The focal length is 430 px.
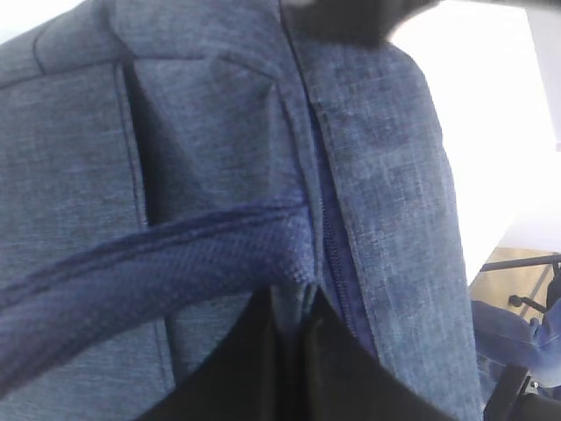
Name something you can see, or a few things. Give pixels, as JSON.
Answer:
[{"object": "zipper", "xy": [330, 238]}, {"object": "handle", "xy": [158, 273]}]

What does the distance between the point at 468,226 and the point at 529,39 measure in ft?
0.977

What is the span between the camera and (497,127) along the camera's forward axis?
560 millimetres

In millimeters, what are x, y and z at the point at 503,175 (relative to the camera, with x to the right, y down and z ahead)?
(297, -27, 579)

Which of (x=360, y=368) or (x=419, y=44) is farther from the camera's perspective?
(x=419, y=44)

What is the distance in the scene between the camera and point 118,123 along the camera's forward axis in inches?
4.84

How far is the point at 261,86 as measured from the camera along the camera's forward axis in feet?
0.378

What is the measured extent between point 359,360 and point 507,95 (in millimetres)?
596

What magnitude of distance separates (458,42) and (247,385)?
1.679ft

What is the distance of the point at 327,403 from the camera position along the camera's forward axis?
64mm

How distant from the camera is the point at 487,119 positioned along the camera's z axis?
0.543 m

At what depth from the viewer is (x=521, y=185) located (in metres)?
0.617

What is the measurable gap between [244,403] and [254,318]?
2.9 cm

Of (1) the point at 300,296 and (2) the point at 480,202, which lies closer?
(1) the point at 300,296

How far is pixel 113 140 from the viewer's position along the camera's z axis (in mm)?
123

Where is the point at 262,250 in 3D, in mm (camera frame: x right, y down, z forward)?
(-4, 13, 104)

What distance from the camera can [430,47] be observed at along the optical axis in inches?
17.94

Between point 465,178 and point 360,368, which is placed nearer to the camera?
point 360,368
